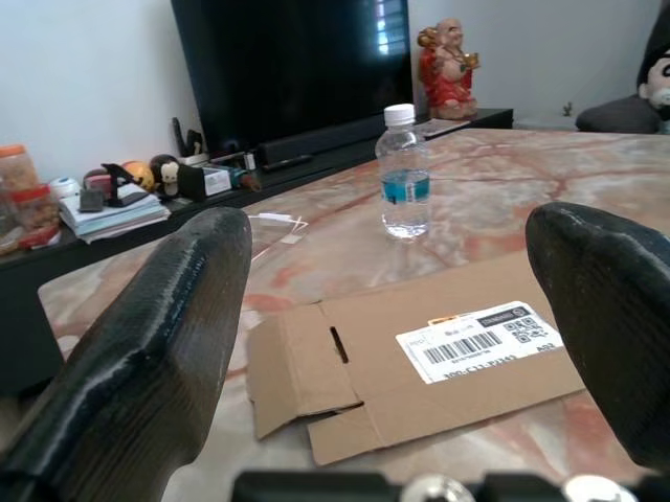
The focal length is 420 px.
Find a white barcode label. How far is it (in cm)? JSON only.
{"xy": [473, 342], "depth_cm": 26.8}
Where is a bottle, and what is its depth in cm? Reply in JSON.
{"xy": [401, 152], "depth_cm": 41.1}
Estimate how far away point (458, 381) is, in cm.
24.2
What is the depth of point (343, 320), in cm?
30.4
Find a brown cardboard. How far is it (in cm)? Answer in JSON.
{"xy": [298, 373], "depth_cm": 25.9}
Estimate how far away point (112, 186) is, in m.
1.085
